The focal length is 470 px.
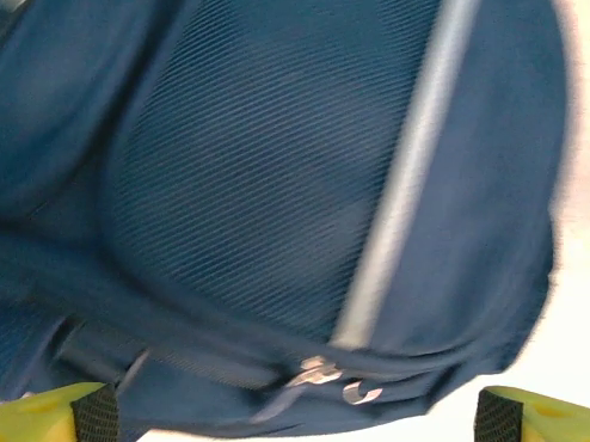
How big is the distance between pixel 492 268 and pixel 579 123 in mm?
303

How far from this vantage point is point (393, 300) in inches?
6.95

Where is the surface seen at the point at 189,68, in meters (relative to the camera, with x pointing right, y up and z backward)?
(-0.037, 0.053, -0.163)

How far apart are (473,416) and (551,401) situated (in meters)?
0.237

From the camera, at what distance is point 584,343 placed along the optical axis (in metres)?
0.353

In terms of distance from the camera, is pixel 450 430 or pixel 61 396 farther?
pixel 450 430

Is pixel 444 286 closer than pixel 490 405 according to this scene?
No

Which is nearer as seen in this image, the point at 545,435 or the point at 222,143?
the point at 545,435

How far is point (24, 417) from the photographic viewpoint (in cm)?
7.4

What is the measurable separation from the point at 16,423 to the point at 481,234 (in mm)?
182

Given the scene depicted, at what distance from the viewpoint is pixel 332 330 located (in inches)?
6.55

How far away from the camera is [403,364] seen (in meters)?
0.181

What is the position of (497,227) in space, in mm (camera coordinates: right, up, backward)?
(88, -3, -206)

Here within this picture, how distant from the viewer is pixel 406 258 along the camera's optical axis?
18.0 centimetres

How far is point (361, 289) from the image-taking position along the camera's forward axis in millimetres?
172

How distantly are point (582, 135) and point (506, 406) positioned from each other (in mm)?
421

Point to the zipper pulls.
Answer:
(324, 380)

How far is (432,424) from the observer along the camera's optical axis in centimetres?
27.6
